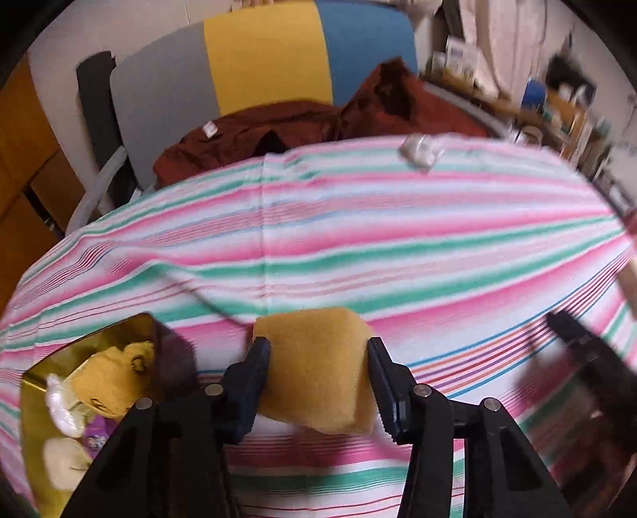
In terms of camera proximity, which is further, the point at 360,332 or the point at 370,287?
the point at 370,287

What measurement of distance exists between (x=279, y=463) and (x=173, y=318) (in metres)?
0.143

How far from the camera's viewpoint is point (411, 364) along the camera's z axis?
0.152 metres

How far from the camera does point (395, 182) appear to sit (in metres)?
0.263

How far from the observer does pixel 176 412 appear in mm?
63

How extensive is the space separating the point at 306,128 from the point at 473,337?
2.348 ft

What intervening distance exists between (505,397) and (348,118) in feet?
2.236

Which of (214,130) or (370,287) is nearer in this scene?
(370,287)

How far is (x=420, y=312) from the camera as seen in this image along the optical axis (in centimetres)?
17.2

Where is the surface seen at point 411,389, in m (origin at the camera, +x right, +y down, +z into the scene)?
(0.033, 0.039, 0.075)

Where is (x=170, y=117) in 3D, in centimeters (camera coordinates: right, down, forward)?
(-48.0, -52.9, 56.4)

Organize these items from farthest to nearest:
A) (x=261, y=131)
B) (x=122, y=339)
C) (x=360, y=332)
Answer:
(x=261, y=131)
(x=122, y=339)
(x=360, y=332)

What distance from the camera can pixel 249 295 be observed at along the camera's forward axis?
18.5 centimetres

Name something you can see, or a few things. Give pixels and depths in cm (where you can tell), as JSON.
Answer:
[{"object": "yellow sponge", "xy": [319, 383], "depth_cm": 9.7}, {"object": "chair", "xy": [258, 59]}, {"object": "striped tablecloth", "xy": [398, 247], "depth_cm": 20.8}, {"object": "golden tray", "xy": [30, 383]}, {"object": "yellow plush toy", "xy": [115, 370], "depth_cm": 10.4}]

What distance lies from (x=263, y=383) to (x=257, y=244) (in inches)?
5.56

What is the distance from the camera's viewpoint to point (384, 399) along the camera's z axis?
79 millimetres

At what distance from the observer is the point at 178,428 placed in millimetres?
59

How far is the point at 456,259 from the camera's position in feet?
0.653
